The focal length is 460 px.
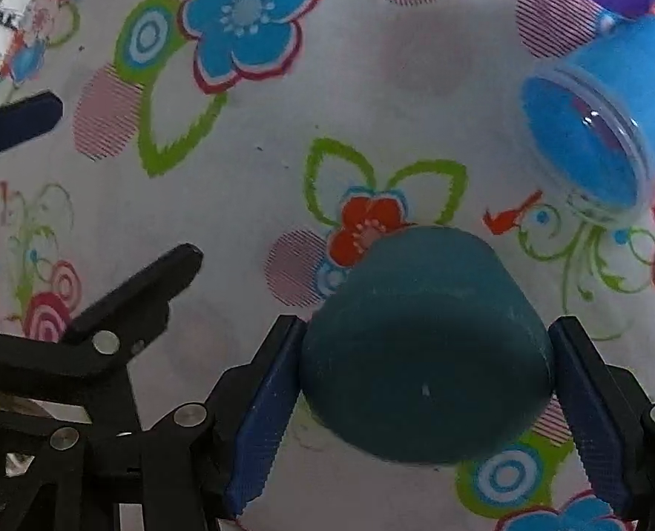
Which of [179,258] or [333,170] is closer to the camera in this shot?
[179,258]

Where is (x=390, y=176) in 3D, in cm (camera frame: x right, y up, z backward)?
(2.9, 4.2, -21.0)

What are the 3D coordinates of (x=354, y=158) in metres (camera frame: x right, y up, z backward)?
(0.013, 0.051, -0.214)

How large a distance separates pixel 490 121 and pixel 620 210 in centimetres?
7.8

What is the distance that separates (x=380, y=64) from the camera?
208 mm

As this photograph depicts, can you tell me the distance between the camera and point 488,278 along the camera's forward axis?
0.10m

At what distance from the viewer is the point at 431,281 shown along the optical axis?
0.318 ft

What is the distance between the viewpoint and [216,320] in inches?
9.26

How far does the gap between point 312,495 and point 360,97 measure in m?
0.21

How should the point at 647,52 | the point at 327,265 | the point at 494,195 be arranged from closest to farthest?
1. the point at 647,52
2. the point at 494,195
3. the point at 327,265

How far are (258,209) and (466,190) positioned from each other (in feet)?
0.34

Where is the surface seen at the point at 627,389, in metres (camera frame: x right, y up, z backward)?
(0.058, -0.027, -0.074)

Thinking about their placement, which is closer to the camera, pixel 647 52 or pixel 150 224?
pixel 647 52

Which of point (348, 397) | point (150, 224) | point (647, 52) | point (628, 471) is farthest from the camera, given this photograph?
point (150, 224)

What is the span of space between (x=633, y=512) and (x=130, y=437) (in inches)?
3.74

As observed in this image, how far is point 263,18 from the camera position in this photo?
0.728 feet

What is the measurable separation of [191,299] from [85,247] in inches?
3.29

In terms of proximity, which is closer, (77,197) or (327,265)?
(327,265)

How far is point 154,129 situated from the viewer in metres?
0.24

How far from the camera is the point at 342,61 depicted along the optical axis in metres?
0.21

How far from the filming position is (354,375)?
0.10 meters

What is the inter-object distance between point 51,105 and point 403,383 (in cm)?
17.4

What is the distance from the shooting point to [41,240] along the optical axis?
0.869 feet
